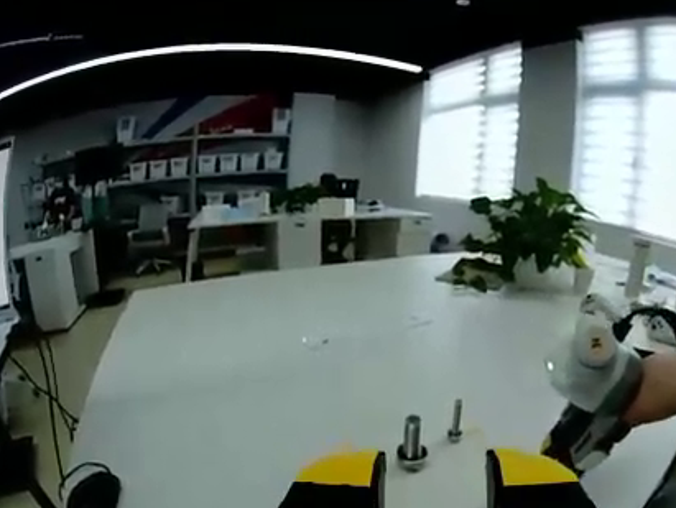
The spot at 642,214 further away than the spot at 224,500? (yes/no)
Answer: Yes.
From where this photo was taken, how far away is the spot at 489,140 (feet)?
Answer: 11.3 feet.
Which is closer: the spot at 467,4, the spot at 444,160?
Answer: The spot at 467,4.
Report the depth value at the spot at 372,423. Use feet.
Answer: 1.4 feet.
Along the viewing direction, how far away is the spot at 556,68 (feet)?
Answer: 7.6 feet.
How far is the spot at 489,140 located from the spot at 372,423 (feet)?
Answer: 12.2 feet.
